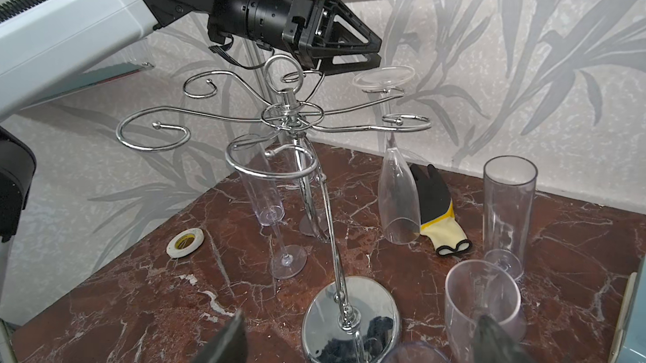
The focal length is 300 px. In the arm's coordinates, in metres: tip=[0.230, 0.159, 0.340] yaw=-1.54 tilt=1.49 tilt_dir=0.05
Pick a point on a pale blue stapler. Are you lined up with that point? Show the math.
Pale blue stapler: at (644, 317)
Spot straight below the gripper: below the image
Offset right in the image: about 0.282 m
Offset up in the image: about 0.142 m
Image right, in the arm's axes = (cos(yaw), sin(yaw)) = (cos(-1.54), sin(-1.54)) = (0.031, -1.000)
Image up, in the arm's axes = (-sin(yaw), cos(yaw)) = (1.000, 0.031)
Move = offset right * image right + offset up * image up = 0.282 * (0.031, -1.000) + 0.142 * (1.000, 0.031) = (0.151, -0.278) m
Goal = tip + move = (0.230, 0.159) + (0.151, -0.278) = (0.381, -0.119) m
Distance to move = sqrt(0.151^2 + (-0.278)^2) = 0.316 m
Lined up (within 0.02 m)? 0.316 >= 0.02, so no
